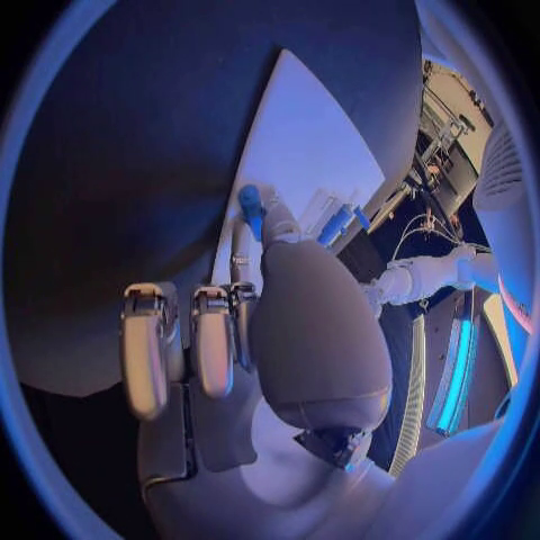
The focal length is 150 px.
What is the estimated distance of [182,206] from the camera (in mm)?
83

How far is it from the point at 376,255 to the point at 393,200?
773 millimetres

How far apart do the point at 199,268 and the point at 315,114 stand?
146 millimetres

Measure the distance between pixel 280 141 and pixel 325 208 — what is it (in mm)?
106

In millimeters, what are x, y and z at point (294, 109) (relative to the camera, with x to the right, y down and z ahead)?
(17, -78, 73)

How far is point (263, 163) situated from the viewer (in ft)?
0.308

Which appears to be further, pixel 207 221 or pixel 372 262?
pixel 372 262

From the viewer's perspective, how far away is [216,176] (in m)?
0.083

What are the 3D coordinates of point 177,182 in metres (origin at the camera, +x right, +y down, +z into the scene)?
(-0.049, -0.038, 0.070)

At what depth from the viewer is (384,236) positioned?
71.14 inches

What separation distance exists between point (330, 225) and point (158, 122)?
0.675 feet

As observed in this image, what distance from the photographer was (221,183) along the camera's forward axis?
0.294 feet

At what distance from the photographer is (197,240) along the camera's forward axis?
11.4 cm

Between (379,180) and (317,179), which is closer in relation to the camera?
(317,179)

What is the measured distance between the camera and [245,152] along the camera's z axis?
3.19 inches

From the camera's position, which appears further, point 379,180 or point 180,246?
point 379,180

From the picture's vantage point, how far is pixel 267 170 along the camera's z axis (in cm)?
10.0
